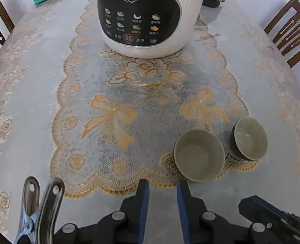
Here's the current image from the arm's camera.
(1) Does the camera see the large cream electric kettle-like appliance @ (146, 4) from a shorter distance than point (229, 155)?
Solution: yep
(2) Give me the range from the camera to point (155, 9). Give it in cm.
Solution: roughly 16.3 cm
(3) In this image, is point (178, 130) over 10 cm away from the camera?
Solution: yep
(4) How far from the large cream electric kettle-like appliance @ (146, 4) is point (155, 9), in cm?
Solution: roughly 1.2 cm
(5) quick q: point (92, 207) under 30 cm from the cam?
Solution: yep
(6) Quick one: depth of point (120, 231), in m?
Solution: roughly 0.066 m
